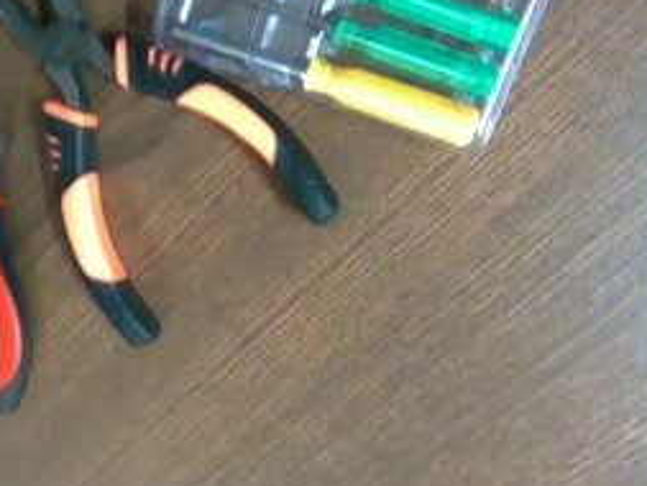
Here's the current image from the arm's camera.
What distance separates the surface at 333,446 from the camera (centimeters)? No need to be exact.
30 centimeters

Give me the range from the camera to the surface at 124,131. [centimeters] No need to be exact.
29 centimeters

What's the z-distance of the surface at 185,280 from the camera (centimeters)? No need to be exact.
30 centimeters

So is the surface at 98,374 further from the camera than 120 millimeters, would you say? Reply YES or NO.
YES

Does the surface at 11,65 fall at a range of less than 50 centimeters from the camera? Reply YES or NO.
YES

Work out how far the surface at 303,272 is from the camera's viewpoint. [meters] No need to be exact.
0.29 meters

